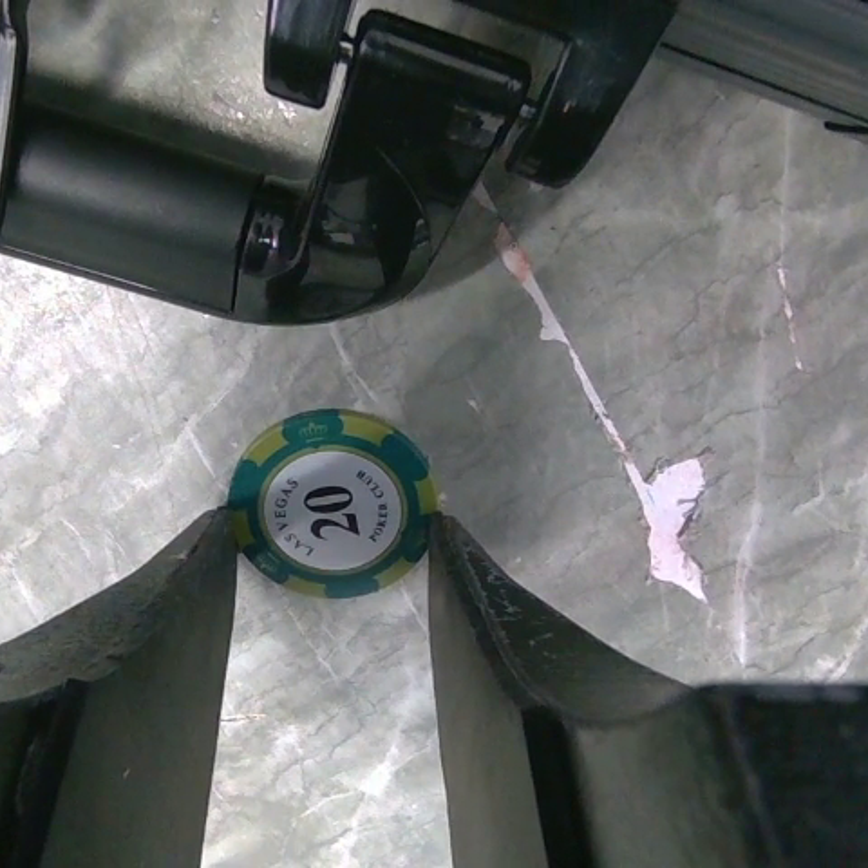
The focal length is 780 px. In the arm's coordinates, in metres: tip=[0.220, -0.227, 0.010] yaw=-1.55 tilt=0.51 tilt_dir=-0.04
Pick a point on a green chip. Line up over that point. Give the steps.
Green chip: at (333, 496)
Where the gripper would land: (335, 530)
Offset right in the picture ≈ -0.001 m
Offset up in the picture ≈ 0.008 m
Picture right, in the arm's axes = (cos(yaw), sin(yaw)) = (cos(-1.55), sin(-1.55)) = (0.021, -1.000)
Picture up, in the arm's axes = (-sin(yaw), cos(yaw)) = (1.000, 0.021)
Move = offset right * picture right + offset up * picture up = -0.001 * (0.021, -1.000) + 0.008 * (1.000, 0.021) = (0.008, 0.001) m
Goal = tip + move = (0.220, -0.227) + (0.008, 0.001) = (0.228, -0.226) m
Length of the move = sqrt(0.008^2 + 0.001^2) = 0.008 m
Already lined up (within 0.02 m)? 0.008 < 0.02, so yes
